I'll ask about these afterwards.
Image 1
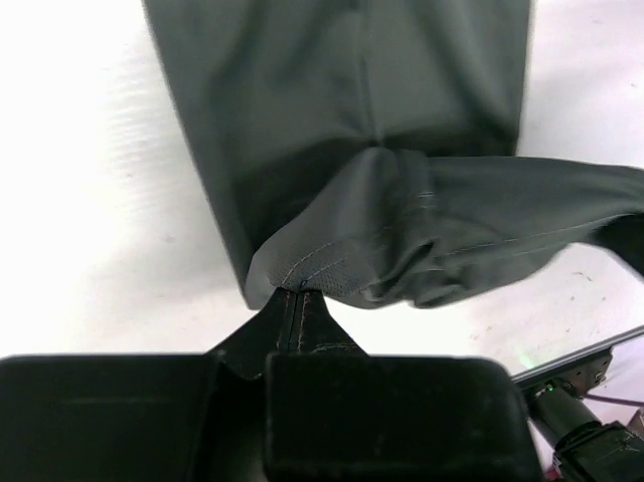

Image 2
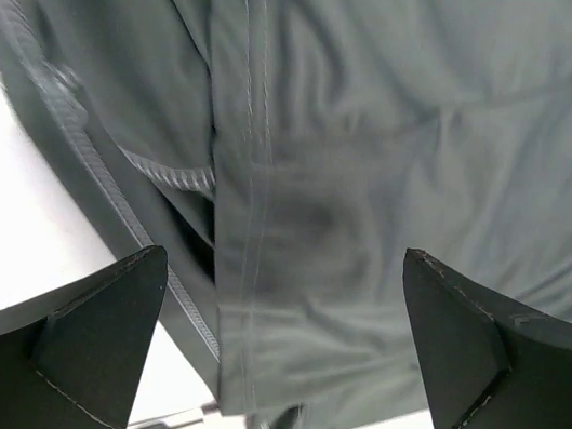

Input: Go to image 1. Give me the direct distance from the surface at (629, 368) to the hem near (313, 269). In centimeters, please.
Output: around 63.3 cm
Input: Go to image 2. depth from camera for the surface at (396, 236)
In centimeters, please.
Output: around 23.8 cm
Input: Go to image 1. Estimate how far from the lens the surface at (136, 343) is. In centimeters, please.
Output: around 27.6 cm
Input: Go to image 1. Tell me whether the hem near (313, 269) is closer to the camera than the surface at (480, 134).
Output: yes
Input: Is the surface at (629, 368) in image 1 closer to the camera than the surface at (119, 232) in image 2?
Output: no
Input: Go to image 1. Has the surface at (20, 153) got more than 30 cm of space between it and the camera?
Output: no
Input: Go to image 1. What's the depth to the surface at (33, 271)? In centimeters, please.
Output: around 22.6 cm
